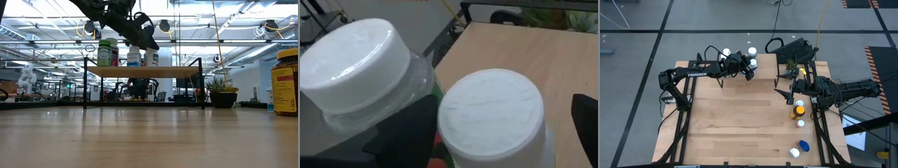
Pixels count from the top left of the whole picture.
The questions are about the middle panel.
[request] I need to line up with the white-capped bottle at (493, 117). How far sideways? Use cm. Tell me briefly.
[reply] Should be 0.7 centimeters to the left.
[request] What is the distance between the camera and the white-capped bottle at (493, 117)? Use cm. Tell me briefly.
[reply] Roughly 8.8 centimeters from the viewpoint.
